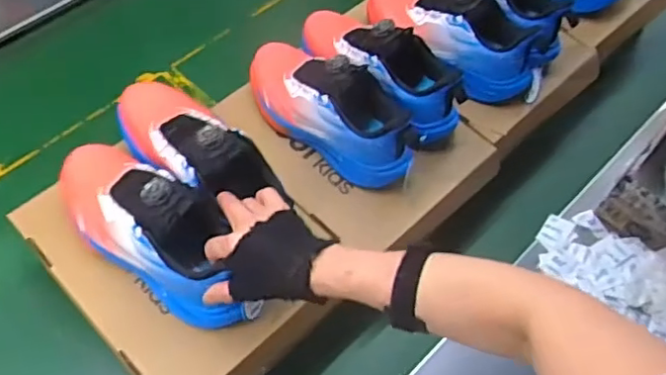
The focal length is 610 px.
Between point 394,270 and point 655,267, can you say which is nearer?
point 394,270

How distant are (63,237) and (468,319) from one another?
0.464 m

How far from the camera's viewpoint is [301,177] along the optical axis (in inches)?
29.39

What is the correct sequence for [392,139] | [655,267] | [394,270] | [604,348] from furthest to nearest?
[655,267], [392,139], [394,270], [604,348]

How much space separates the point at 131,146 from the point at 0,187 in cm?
28.0

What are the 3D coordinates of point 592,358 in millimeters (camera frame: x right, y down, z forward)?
(158, 104, 369)

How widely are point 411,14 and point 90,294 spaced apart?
0.525 meters

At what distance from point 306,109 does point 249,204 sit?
0.169 m

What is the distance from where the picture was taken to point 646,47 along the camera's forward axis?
3.523 feet

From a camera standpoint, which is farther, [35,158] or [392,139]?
[35,158]

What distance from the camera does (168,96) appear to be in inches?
27.46

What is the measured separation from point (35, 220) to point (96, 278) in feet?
0.335

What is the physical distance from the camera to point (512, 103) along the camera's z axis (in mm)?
851

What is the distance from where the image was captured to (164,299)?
0.634m

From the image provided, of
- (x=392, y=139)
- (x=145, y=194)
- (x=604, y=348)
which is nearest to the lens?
(x=604, y=348)

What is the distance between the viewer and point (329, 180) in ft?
2.439

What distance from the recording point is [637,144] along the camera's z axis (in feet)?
2.596

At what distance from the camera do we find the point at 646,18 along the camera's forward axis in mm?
895

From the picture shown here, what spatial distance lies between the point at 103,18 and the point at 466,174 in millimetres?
672

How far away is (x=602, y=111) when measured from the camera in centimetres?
98.3

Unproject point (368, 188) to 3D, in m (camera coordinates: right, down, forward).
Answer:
(0.042, 0.001, 0.729)

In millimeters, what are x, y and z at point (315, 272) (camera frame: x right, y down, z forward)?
(-15, 72, 511)

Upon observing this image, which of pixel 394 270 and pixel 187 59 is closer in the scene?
pixel 394 270
